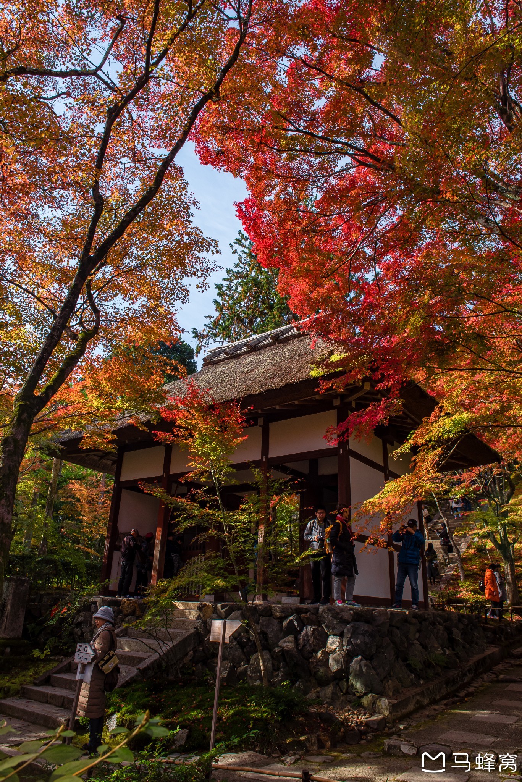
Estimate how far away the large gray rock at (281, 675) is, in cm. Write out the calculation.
Endpoints: (286, 663), (273, 685)
Actual size ≈ 30.8 cm
Apparent size = sqrt((286 - 273)^2 + (685 - 663)^2) = 26 px
Focal length ≈ 500 px
Depth = focal length * actual size / apparent size = 500 * 30.8 / 26 = 592.3 cm
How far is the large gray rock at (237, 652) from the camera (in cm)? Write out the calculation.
Endpoints: (225, 643), (241, 665)
Actual size ≈ 35.3 cm
Apparent size = sqrt((241 - 225)^2 + (665 - 643)^2) = 27 px
Depth = focal length * actual size / apparent size = 500 * 35.3 / 27 = 653.7 cm
